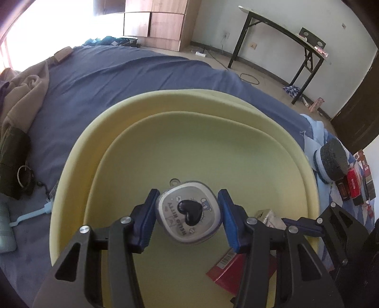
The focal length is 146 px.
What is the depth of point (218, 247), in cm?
10.0
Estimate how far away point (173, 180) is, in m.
0.12
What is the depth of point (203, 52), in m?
1.25
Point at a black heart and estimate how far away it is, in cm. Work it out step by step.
Pixel: (189, 210)
Opposite edges: (184, 215), (201, 204)
Apparent span = sqrt((201 - 184)**2 + (215 - 204)**2) = 20 px
Real span ~ 1.1 cm
Distance = focal length * real span / apparent span = 146 * 1.1 / 20 = 8.0 cm
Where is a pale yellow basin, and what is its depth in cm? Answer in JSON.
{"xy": [78, 165], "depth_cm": 7.6}
